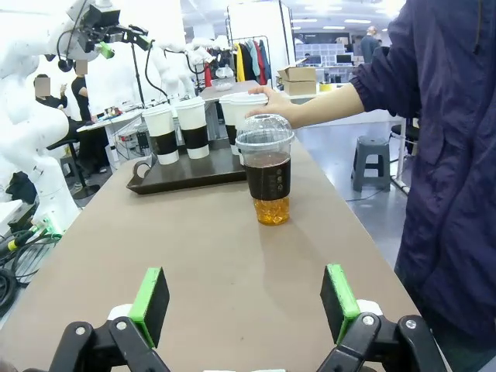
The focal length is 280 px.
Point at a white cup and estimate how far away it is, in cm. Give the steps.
Position in the image: (157, 116)
Opposite edges: (150, 139), (175, 131)
Size in the image = √((175 - 150)² + (139 - 131)²) = 26 px
Real size ≈ 7.4 cm
Depth = focal length × real size / size in the image = 280 × 7.4 / 26 = 79.7 cm
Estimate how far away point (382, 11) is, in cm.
470.8
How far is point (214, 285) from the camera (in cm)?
36.1
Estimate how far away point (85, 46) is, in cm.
41.3
